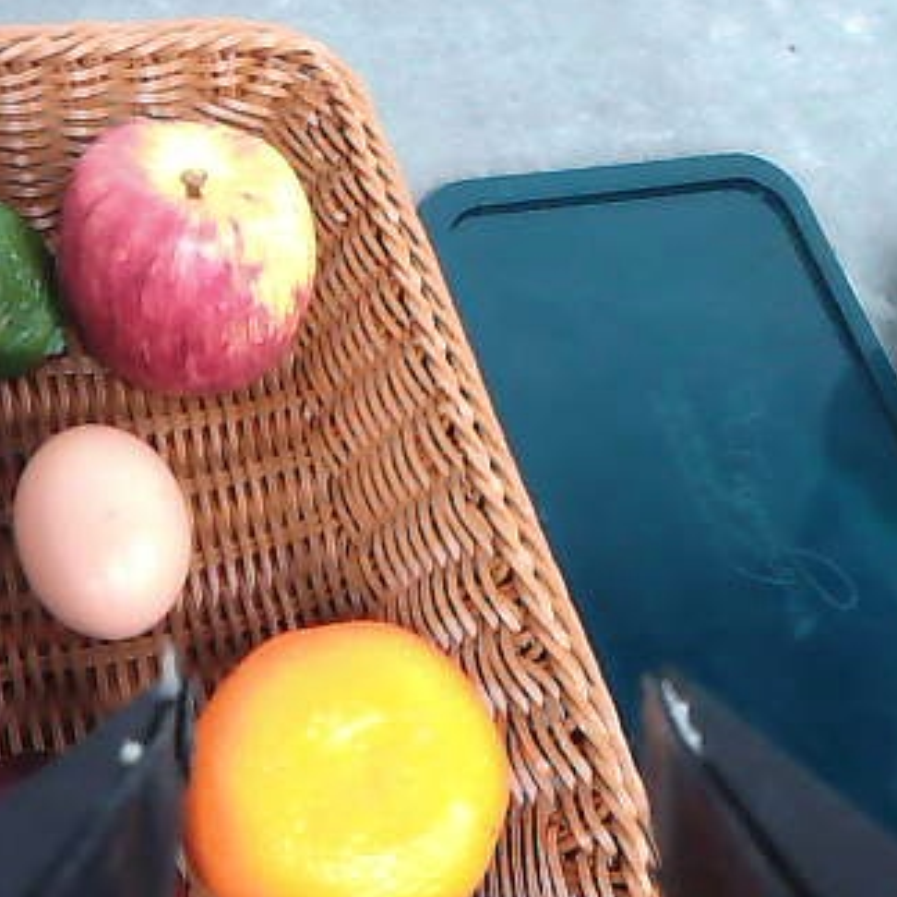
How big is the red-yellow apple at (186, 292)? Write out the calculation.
Physical size ≈ 7.5 cm
Opposite edges: (186, 123), (186, 391)
Size in the image = 391 − 123 = 268 px
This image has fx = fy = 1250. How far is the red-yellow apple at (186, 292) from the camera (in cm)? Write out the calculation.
Distance = focal length × physical size ÷ size in the image = 1250 × 7.5 ÷ 268 = 35.0 cm
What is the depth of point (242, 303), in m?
0.336
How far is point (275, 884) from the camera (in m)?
0.274
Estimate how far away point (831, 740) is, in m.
0.390
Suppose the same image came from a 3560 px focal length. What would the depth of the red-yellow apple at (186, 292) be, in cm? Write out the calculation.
Distance = focal length × physical size ÷ size in the image = 3560 × 7.5 ÷ 268 = 99.6 cm
